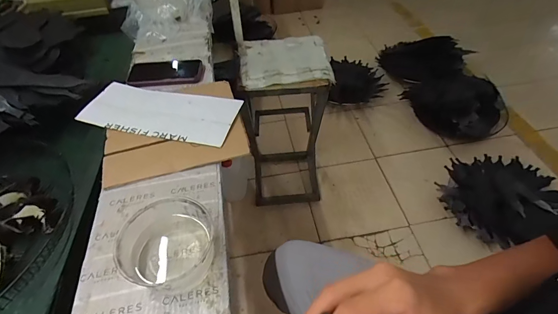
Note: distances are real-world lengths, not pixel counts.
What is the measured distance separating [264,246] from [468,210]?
2.871 feet

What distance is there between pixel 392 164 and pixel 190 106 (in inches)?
49.42

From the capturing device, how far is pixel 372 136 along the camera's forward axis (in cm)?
173.7

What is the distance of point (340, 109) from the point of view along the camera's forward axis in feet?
6.13

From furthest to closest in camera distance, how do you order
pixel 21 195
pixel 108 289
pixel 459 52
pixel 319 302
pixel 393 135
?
pixel 459 52
pixel 393 135
pixel 21 195
pixel 108 289
pixel 319 302

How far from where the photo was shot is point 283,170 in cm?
158.8

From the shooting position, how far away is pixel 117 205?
499 mm

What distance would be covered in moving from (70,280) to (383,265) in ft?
1.39

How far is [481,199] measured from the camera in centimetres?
135.0

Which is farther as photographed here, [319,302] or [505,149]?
[505,149]

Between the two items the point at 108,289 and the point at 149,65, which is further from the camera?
the point at 149,65

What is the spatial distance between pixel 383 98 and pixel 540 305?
1.72 m

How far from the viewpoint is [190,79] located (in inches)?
27.78

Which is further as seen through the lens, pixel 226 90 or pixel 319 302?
pixel 226 90

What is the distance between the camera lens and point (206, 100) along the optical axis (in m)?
0.63

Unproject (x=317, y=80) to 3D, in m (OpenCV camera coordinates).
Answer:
(0.120, -0.240, 0.998)

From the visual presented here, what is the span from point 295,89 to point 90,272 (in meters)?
0.75

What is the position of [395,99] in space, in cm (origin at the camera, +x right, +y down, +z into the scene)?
(69.2, -34.1, 187.3)

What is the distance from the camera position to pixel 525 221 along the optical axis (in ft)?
4.11

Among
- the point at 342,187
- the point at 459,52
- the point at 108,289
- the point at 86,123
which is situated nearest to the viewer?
the point at 108,289

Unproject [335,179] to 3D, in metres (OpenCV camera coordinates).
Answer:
(0.281, 0.110, 1.570)

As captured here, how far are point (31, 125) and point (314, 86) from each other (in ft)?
2.40

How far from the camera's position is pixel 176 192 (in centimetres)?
50.9
